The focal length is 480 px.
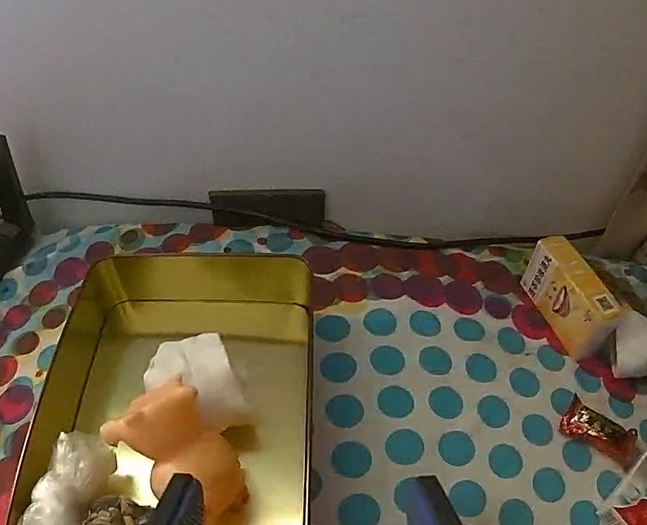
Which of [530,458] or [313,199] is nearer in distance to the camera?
[530,458]

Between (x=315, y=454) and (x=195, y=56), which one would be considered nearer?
(x=315, y=454)

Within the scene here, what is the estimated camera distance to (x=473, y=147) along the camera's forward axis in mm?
371

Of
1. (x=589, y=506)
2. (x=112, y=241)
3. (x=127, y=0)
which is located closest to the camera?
(x=589, y=506)

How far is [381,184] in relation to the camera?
402mm

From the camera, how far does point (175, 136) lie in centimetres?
37.0

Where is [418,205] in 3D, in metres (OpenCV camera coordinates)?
(0.083, -0.052, 0.412)

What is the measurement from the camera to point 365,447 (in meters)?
0.27

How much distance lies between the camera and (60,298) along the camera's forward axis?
34.9 centimetres

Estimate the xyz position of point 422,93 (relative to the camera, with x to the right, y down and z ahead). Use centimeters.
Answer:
(7.5, -13.1, 34.3)

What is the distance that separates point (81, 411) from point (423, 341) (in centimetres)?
24.3

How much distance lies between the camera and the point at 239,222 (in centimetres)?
41.5

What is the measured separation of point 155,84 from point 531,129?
29.6 cm

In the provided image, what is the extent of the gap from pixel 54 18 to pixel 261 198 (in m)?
0.23

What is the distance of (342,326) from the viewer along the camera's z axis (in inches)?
13.37

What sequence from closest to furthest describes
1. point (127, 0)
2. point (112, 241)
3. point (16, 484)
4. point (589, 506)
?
point (16, 484)
point (589, 506)
point (127, 0)
point (112, 241)

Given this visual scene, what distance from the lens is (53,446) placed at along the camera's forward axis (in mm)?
232

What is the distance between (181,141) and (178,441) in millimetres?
254

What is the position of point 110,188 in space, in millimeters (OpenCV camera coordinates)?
(-191, -74, 402)

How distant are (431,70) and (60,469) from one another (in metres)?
0.35

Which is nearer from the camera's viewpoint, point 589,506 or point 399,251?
point 589,506

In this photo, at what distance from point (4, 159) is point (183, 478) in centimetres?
34.8

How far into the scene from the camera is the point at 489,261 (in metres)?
0.40
